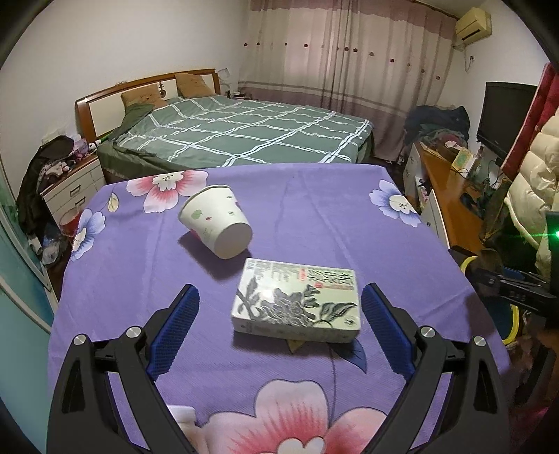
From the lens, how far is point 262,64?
2500 millimetres

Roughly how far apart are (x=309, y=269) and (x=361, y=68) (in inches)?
117.66

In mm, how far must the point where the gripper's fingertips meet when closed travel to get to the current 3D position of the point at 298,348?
96

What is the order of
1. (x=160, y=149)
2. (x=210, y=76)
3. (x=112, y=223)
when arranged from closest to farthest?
(x=112, y=223)
(x=160, y=149)
(x=210, y=76)

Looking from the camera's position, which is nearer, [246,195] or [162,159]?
[246,195]

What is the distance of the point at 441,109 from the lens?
1537mm

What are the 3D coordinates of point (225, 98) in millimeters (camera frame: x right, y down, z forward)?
(-615, -1568, 2171)

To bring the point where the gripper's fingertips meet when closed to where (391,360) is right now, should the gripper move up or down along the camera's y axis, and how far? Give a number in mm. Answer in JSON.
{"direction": "down", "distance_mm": 20}

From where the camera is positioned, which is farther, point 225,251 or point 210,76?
point 210,76

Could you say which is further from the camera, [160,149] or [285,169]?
[160,149]

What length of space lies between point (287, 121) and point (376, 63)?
181.2cm

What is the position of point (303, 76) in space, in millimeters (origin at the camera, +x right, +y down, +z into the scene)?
(362, -2137, 2428)

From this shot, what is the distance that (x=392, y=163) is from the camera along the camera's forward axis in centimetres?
250.6

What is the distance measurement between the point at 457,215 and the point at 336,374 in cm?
94.7

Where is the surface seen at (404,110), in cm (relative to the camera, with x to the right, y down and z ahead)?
(162.9, -152.9, 209.2)

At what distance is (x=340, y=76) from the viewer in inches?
87.59

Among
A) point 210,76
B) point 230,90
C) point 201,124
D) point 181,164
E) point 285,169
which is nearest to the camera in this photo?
point 285,169

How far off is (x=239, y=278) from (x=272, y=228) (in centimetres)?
9.4

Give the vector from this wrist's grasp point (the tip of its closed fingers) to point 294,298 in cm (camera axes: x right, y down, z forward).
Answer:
(1.6, 2.9, 6.0)

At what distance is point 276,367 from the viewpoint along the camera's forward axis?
167mm

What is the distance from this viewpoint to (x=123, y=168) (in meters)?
1.125

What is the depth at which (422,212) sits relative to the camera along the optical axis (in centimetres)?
101.1

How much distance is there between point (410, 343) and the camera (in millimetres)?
62

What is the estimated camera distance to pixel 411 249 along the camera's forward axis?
290 millimetres

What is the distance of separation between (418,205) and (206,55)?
2948mm

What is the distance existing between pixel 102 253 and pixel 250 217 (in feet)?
0.787

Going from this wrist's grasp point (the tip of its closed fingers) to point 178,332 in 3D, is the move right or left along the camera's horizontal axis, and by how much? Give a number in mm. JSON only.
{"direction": "left", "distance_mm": 45}
